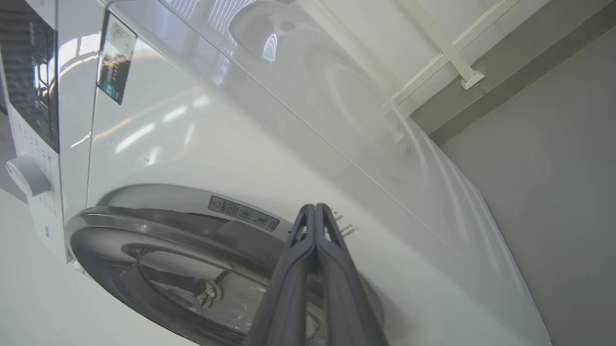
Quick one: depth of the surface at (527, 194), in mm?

509

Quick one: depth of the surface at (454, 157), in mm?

733

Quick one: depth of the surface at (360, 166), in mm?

245

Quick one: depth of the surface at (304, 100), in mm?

253

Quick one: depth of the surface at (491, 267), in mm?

329

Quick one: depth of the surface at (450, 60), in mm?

723

